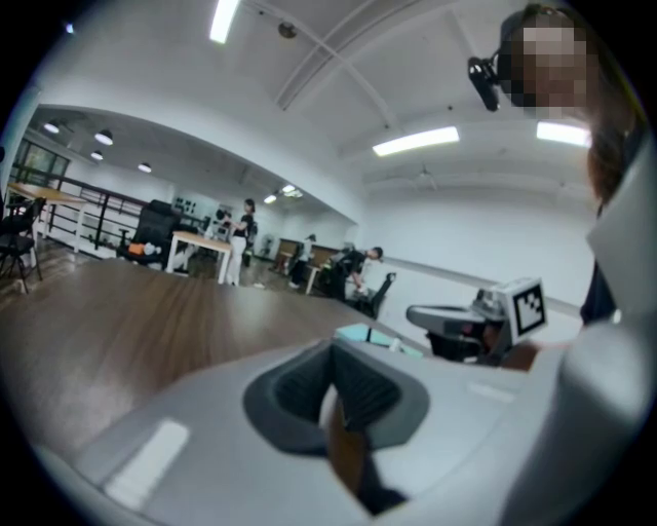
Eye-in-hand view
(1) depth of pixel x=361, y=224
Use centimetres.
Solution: 388.1 cm from the camera.
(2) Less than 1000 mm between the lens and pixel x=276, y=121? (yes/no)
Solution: no
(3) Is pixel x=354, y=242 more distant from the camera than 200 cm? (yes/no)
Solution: yes
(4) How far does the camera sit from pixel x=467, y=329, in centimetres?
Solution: Estimated at 15.0 cm.
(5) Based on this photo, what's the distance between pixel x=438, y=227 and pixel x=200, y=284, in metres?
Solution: Roughly 3.325 m in a straight line.
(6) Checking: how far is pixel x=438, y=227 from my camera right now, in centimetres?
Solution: 252.0 cm, roughly.
